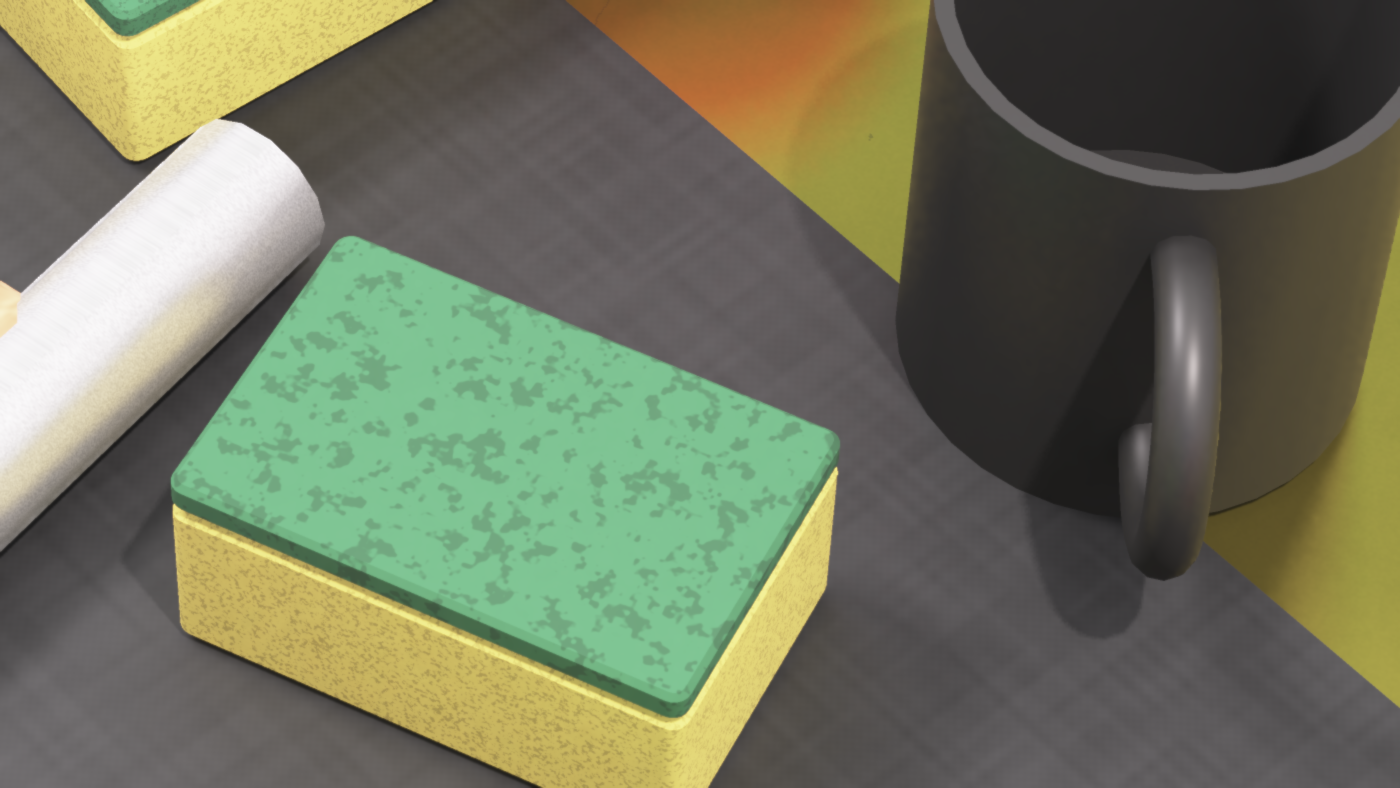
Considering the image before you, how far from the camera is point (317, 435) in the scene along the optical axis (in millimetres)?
768

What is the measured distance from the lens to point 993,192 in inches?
30.30

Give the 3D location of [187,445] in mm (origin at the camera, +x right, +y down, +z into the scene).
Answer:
(-81, 8, 814)

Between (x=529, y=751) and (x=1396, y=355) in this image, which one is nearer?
(x=529, y=751)

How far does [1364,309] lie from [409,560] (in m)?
0.157

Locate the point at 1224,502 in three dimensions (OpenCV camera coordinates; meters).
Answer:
(0.083, 0.017, 0.813)

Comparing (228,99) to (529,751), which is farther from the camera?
(228,99)

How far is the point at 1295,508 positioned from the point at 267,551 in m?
0.168

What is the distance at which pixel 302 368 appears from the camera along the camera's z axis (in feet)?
2.544

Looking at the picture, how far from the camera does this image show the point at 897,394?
0.826m

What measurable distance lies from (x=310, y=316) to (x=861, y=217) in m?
0.112

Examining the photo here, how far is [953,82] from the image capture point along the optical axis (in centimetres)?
76.6

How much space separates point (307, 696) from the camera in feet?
2.578

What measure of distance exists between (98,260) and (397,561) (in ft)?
0.273

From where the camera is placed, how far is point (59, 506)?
0.806 m

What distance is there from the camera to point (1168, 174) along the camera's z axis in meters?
0.751
